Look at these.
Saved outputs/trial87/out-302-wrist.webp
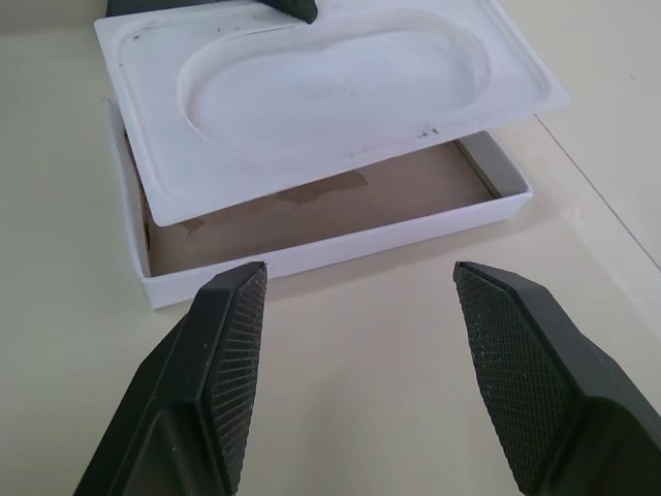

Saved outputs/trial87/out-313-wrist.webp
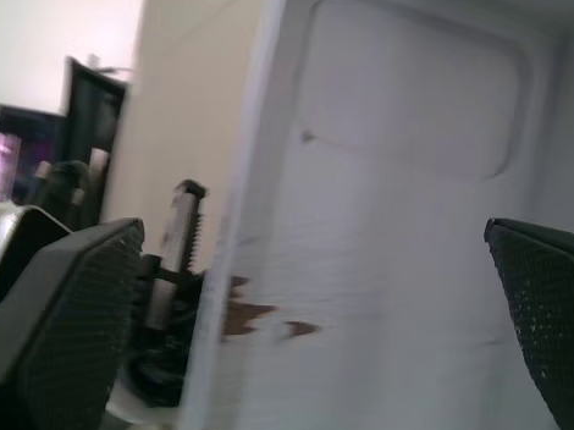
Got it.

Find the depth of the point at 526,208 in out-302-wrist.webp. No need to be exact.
218 millimetres
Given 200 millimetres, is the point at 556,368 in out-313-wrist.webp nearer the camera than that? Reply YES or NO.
YES
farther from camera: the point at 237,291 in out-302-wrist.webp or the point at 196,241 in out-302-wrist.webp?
the point at 196,241 in out-302-wrist.webp
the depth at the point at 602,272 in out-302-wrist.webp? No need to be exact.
204 millimetres
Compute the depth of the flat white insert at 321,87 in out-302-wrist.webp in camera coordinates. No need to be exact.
175 millimetres
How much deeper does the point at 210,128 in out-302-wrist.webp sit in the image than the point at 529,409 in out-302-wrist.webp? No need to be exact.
93 millimetres
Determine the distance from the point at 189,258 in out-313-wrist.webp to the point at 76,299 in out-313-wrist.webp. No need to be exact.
119 millimetres
